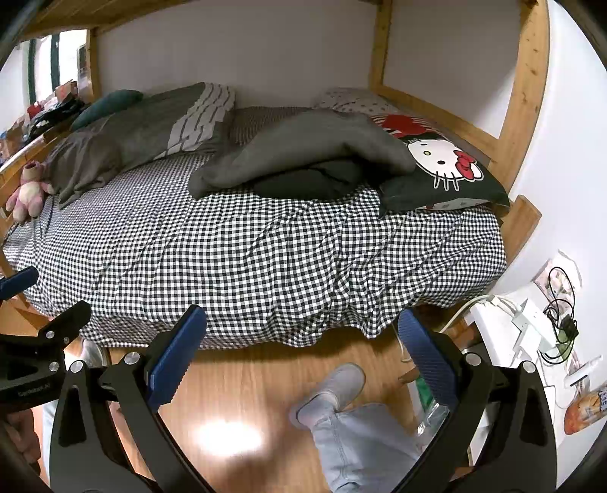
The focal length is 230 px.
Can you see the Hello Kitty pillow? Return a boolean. True
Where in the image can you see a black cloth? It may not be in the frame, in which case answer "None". (x=307, y=184)
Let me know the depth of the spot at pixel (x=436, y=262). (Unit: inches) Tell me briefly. Its depth is about 19.1 inches.
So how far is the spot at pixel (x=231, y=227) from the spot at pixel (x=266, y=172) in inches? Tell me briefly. My estimate is 5.8 inches.
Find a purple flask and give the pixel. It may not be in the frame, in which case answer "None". None
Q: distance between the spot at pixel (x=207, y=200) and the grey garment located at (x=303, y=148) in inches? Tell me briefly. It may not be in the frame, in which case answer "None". It's about 10.4 inches.
